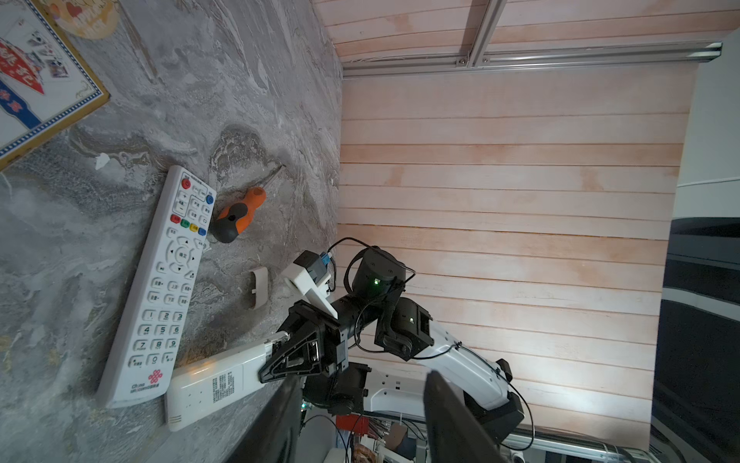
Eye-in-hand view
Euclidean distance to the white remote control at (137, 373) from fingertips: 0.204 metres
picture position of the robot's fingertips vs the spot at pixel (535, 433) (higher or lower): higher
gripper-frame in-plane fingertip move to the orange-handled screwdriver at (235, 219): left 0.139 metres, down 0.024 metres
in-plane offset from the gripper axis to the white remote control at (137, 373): left 0.169 metres, down 0.086 metres
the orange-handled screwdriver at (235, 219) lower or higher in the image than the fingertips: higher
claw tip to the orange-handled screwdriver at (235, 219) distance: 0.253 metres
